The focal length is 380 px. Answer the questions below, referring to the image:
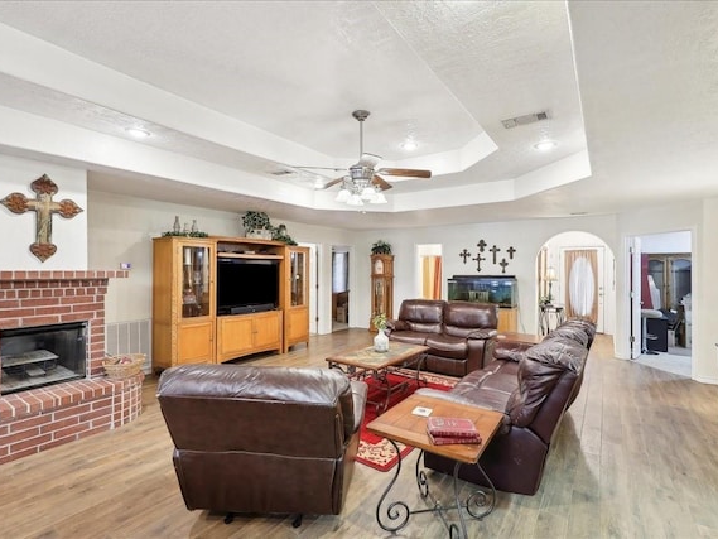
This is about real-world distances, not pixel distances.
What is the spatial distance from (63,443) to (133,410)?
0.57 m

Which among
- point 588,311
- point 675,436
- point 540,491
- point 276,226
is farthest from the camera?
point 588,311

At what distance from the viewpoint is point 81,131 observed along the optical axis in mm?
3191

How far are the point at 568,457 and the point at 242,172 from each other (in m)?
4.30

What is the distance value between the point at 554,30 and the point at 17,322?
4291 mm

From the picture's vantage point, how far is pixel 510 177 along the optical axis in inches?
191

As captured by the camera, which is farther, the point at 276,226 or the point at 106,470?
the point at 276,226

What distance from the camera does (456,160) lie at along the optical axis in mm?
4400

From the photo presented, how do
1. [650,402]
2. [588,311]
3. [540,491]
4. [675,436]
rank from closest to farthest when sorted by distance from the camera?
[540,491], [675,436], [650,402], [588,311]

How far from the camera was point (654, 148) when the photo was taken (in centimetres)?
273

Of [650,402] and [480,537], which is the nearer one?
[480,537]

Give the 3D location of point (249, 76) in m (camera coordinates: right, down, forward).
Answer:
(-0.78, -1.39, 2.71)

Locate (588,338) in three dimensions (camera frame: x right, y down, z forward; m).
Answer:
(2.06, 0.62, 3.31)

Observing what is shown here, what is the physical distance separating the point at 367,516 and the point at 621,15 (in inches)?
104

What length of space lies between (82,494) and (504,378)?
132 inches

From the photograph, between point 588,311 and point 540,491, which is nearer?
point 540,491

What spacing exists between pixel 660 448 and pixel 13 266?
5.46 m

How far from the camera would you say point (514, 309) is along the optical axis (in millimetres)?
7051

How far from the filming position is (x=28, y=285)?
3156mm

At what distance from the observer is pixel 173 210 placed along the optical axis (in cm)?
550

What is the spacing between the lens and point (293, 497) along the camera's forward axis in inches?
80.5

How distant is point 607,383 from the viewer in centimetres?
471

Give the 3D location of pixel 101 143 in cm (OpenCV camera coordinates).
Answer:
(-224, -110, 333)
